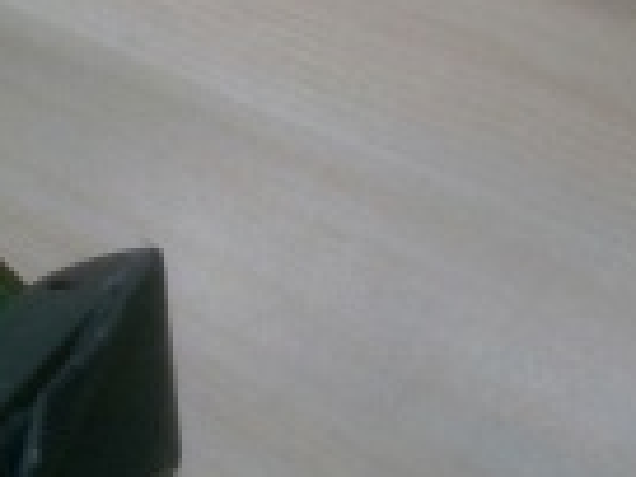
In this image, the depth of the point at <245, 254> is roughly 0.161m.
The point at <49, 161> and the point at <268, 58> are 0.040m apart.
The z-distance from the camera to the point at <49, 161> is 0.175m.
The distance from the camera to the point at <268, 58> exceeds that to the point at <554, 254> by 0.024m.
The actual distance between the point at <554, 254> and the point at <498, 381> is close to 0.022m.
